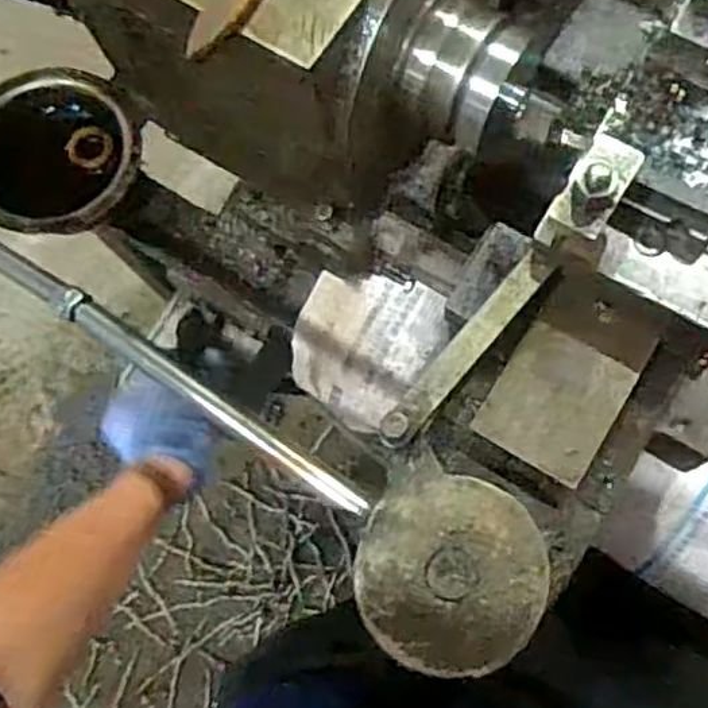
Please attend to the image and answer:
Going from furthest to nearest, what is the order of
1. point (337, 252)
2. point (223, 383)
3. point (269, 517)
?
point (269, 517) → point (223, 383) → point (337, 252)

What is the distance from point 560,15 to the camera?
2.319 ft

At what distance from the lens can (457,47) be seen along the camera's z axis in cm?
41.1

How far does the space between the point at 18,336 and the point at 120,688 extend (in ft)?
2.01

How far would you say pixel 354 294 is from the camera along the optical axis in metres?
0.63

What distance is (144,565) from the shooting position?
1.34m

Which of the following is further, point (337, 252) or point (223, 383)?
point (223, 383)

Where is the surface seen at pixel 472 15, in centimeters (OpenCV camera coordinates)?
(6.2, -17.2, 41.5)

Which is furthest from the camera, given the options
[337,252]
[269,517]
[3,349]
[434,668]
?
[3,349]

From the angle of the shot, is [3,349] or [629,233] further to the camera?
[3,349]

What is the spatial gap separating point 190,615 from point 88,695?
0.18 meters

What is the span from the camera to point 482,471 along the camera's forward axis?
1.545 ft

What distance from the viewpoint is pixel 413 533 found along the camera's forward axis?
0.44 m

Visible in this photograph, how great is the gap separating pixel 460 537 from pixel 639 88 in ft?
0.87

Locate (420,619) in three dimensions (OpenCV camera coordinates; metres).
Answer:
(0.036, 0.136, 0.421)

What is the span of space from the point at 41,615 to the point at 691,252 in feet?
1.30

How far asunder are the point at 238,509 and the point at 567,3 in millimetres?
930

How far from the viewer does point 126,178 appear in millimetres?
665

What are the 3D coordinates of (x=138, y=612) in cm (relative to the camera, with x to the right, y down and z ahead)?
(-32.1, 39.9, 131.8)

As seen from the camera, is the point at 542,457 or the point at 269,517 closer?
the point at 542,457

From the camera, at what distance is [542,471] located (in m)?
0.44

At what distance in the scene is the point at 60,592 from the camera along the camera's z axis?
1.553 ft
